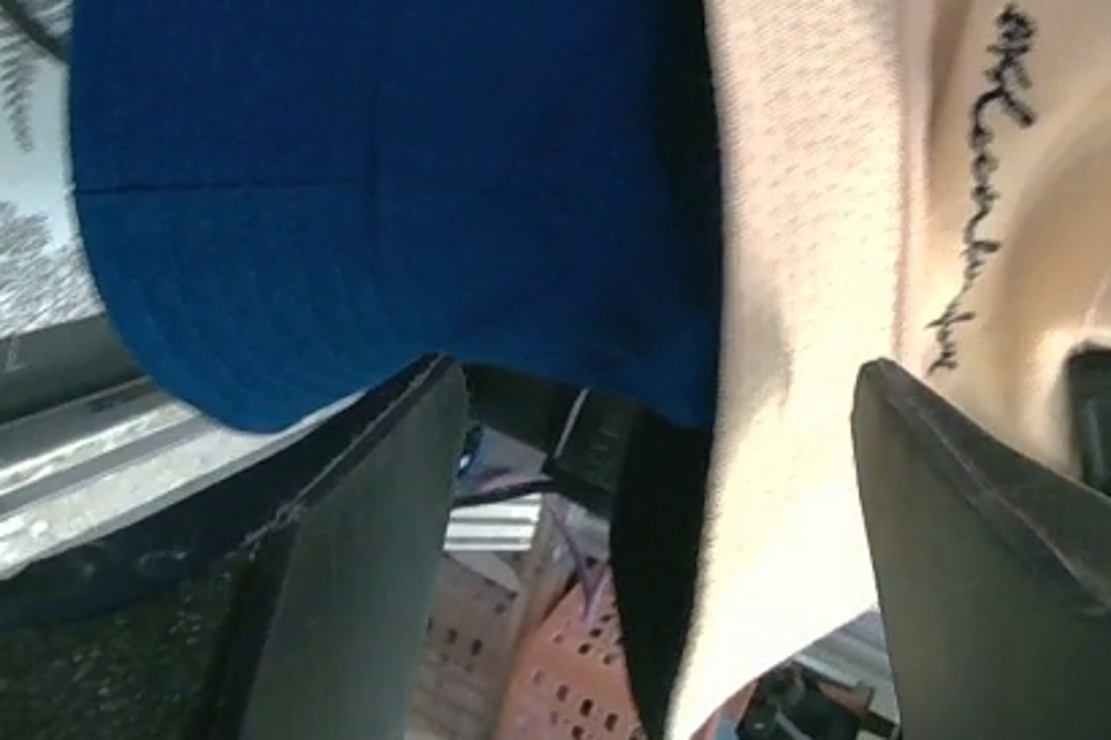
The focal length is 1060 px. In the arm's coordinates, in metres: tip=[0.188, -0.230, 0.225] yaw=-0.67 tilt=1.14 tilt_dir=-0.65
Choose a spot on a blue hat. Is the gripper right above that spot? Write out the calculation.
Blue hat: at (391, 101)
Going straight down, the gripper lands at: (66, 140)
Gap right in the image ≈ 0.033 m
Gap up in the image ≈ -0.002 m
Image right, in the arm's axes = (cos(yaw), sin(yaw)) = (cos(-0.67), sin(-0.67)) = (0.784, -0.621)
Image up, in the arm's axes = (-sin(yaw), cos(yaw)) = (0.621, 0.784)
Move = gap right × image right + gap up × image up = 0.033 × (0.784, -0.621) + (-0.002) × (0.621, 0.784) = (0.025, -0.022) m
Goal = tip + move = (0.188, -0.230) + (0.025, -0.022) = (0.213, -0.252) m
Length of the move = √(0.025² + (-0.022)²) = 0.033 m
Lined up (within 0.02 m)? 0.033 ≥ 0.02, so no
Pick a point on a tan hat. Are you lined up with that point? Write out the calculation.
Tan hat: at (1079, 39)
Going straight down, the gripper lands at: (66, 140)
Gap right in the image ≈ 0.084 m
Gap up in the image ≈ 0.012 m
Image right, in the arm's axes = (cos(yaw), sin(yaw)) = (cos(-0.67), sin(-0.67)) = (0.784, -0.621)
Image up, in the arm's axes = (-sin(yaw), cos(yaw)) = (0.621, 0.784)
Move = gap right × image right + gap up × image up = 0.084 × (0.784, -0.621) + 0.012 × (0.621, 0.784) = (0.073, -0.043) m
Goal = tip + move = (0.188, -0.230) + (0.073, -0.043) = (0.261, -0.273) m
Length of the move = √(0.073² + (-0.043)²) = 0.085 m
Lined up (within 0.02 m)? 0.085 ≥ 0.02, so no
